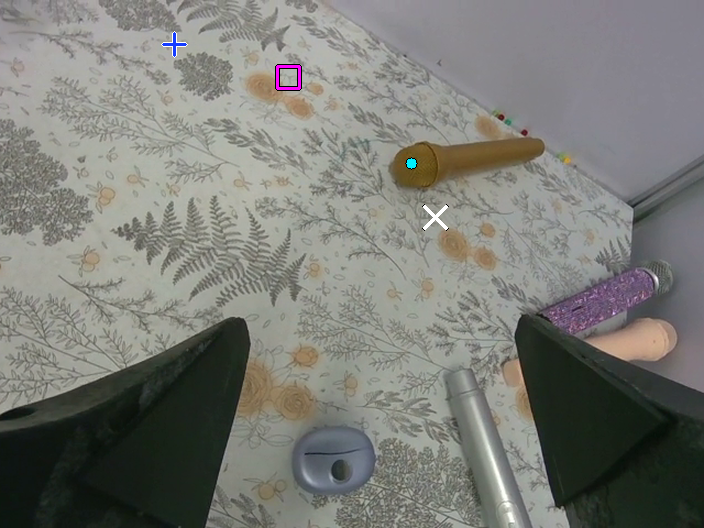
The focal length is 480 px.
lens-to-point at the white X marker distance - 20.5 inches
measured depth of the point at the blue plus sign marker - 19.5 inches
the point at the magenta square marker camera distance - 20.9 inches
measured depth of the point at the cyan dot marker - 19.6 inches
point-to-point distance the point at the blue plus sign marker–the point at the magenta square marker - 4.6 inches
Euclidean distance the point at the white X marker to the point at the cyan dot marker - 2.6 inches
